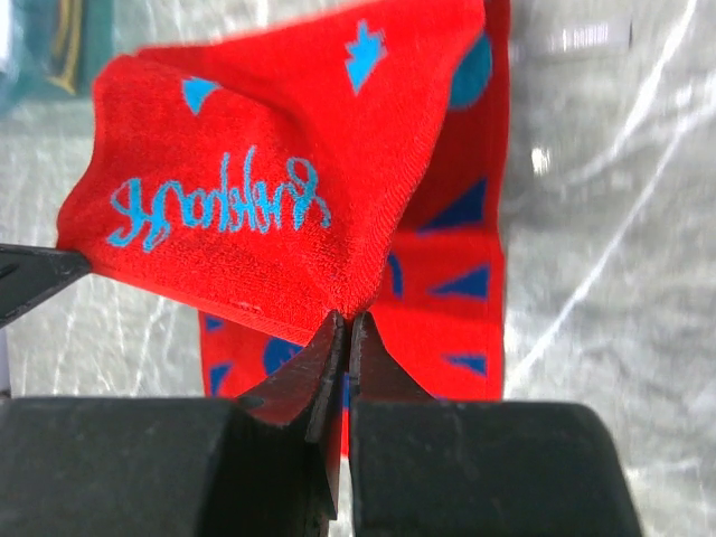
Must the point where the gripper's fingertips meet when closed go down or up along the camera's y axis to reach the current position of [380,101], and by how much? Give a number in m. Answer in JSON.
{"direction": "up", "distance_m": 0.096}

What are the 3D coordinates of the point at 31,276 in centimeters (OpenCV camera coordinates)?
(-19.6, 0.6, 25.5)

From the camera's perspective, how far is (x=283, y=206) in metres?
0.198

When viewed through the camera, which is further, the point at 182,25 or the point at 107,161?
the point at 182,25

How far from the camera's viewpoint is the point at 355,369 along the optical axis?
3.64 inches

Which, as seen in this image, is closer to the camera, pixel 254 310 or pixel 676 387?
pixel 254 310

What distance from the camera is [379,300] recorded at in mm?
275

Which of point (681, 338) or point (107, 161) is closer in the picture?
point (681, 338)

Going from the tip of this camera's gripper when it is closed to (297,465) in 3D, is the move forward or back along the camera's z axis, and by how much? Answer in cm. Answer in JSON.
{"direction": "back", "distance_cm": 9.7}

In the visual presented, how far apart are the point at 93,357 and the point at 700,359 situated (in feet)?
1.781

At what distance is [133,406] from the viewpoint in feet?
0.110

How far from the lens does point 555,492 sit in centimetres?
2.9

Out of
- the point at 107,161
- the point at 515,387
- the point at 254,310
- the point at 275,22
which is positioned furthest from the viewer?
the point at 275,22

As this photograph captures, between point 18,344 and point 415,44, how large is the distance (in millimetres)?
662

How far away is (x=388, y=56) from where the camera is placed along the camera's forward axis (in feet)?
0.713

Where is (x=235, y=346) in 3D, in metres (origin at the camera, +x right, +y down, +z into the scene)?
(-0.105, 0.064, 0.352)

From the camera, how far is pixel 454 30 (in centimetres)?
20.2

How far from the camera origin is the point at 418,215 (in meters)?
0.252

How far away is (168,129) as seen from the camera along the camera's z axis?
25.2 cm

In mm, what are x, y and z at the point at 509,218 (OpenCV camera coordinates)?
(75, -25, 231)

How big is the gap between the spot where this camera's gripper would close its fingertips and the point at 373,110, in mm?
108

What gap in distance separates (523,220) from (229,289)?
14.9cm

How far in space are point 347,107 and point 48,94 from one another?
40.3 centimetres

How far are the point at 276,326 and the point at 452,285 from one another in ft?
0.380

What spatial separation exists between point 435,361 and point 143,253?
0.572 ft

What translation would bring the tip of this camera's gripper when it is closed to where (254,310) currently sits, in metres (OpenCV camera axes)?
(-0.040, 0.000, 0.029)

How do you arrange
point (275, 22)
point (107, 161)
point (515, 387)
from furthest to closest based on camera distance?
point (275, 22), point (107, 161), point (515, 387)
